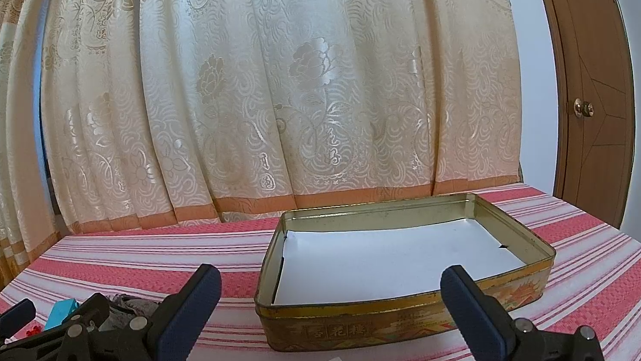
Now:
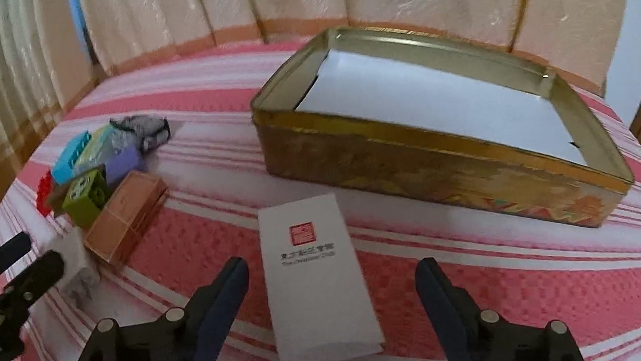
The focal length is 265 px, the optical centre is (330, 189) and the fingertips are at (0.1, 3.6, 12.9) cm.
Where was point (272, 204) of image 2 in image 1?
out of view
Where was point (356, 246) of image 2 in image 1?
out of view
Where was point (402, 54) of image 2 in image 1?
[349, 224]
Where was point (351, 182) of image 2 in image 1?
[342, 344]
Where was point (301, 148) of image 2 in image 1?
[301, 329]
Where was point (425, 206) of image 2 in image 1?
[401, 344]
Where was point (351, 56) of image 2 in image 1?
[307, 234]
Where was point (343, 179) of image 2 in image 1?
[336, 344]
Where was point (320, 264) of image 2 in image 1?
out of view
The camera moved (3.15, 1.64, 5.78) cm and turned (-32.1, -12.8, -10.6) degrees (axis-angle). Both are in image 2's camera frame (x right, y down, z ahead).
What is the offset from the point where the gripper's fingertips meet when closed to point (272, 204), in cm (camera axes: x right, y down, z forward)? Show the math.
In image 1: out of view, so can't triangulate
Depth ≈ 16.7 cm
Right of the camera = (x − centre x) × depth / focal length = (272 − 330) × 16.7 / 265 = -3.7 cm
Down from the camera = (y − centre y) × depth / focal length = (204 − 189) × 16.7 / 265 = 0.9 cm
Offset = (right, down, depth) − fingertips = (-3.7, 0.9, 16.7) − (0.1, 3.6, 12.9) = (-3.8, -2.7, 3.8) cm
Between the fingers? no
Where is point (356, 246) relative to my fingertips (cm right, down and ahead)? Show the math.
In image 1: out of view, so can't triangulate
Depth ≈ 14.4 cm
Right of the camera = (x − centre x) × depth / focal length = (356 − 330) × 14.4 / 265 = 1.4 cm
Down from the camera = (y − centre y) × depth / focal length = (246 − 189) × 14.4 / 265 = 3.1 cm
Offset = (right, down, depth) − fingertips = (1.4, 3.1, 14.4) − (0.1, 3.6, 12.9) = (1.3, -0.5, 1.5) cm
Between the fingers? no
